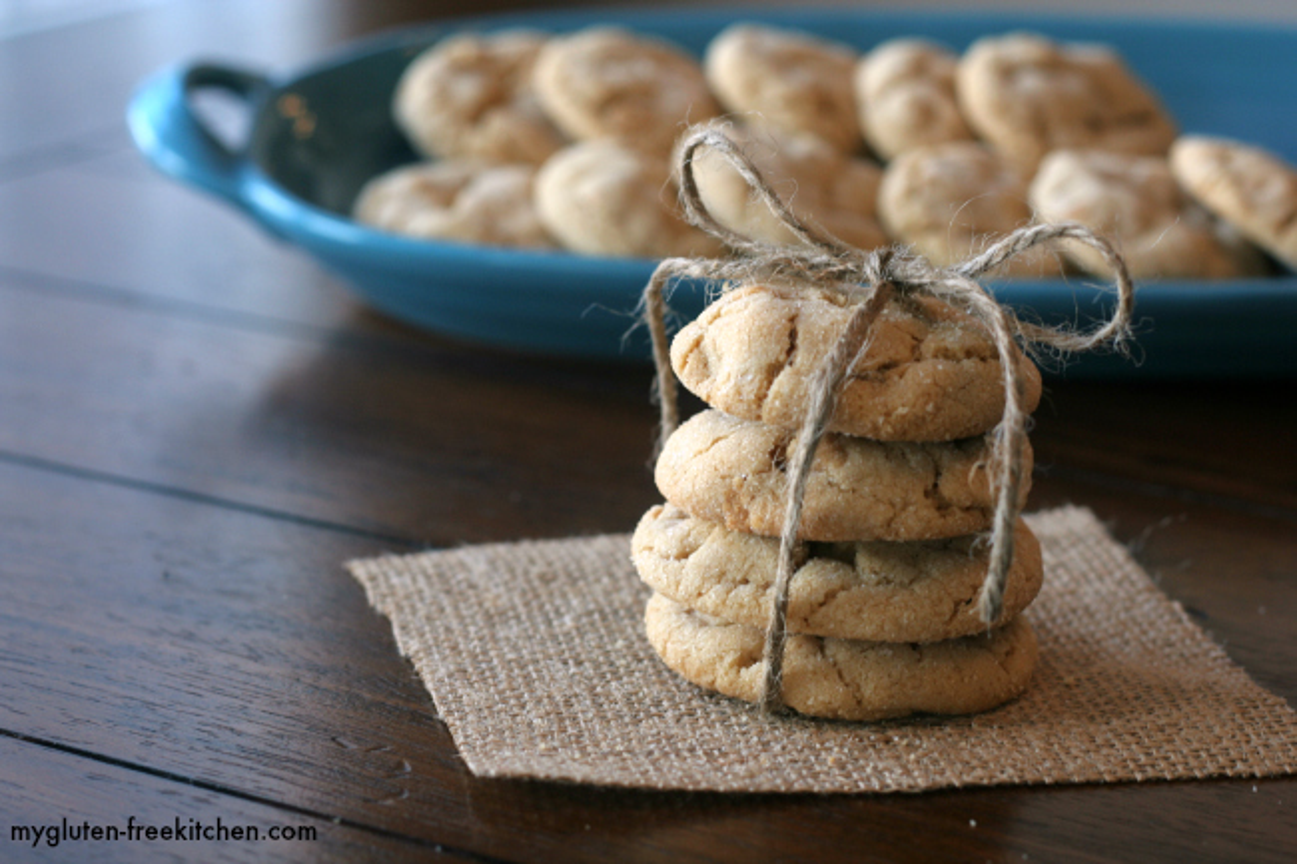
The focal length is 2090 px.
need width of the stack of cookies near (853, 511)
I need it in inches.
2.7in
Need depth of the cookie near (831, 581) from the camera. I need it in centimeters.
35.2cm
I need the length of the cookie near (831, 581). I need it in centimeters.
6.8cm
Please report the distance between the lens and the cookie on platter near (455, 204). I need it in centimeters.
58.6cm
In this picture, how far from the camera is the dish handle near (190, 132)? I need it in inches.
22.7in
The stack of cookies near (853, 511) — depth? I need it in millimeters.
346mm
